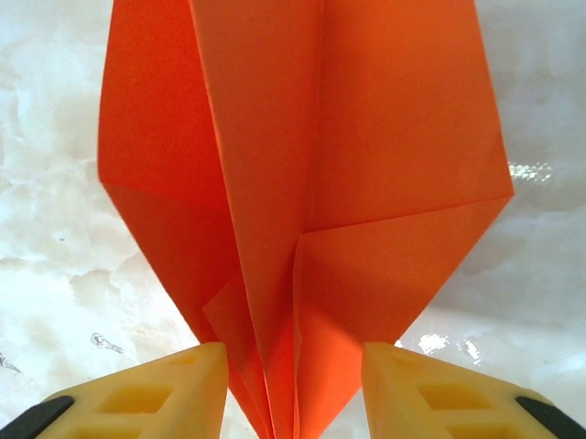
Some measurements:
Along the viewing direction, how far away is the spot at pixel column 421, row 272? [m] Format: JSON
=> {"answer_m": 0.10}
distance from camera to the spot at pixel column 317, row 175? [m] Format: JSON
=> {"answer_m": 0.10}
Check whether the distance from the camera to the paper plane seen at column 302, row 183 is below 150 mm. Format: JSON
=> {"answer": true}
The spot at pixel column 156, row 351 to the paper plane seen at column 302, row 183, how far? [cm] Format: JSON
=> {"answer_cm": 9}
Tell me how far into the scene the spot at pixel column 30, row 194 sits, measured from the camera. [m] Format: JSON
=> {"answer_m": 0.13}
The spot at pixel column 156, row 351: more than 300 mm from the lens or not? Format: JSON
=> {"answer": false}
